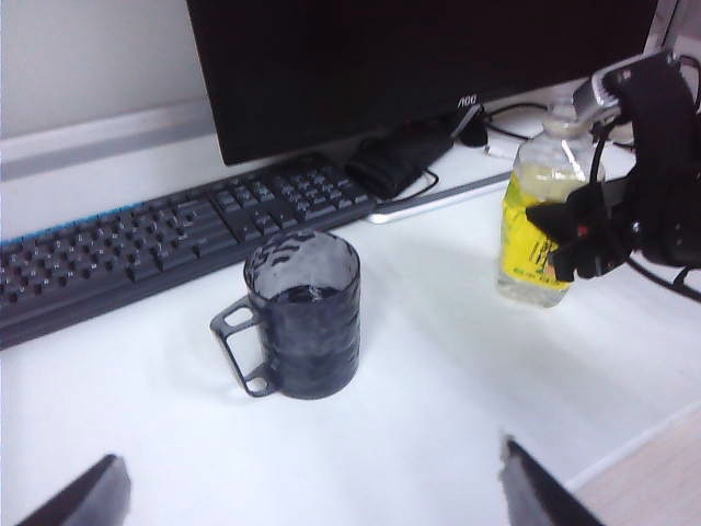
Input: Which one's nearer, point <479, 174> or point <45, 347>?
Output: Point <45, 347>
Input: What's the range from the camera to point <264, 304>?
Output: 30.4 cm
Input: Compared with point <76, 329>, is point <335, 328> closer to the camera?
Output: Yep
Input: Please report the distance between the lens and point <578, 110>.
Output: 30.7 cm
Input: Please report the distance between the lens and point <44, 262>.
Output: 45.0 cm
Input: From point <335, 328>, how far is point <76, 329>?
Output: 24.1 cm
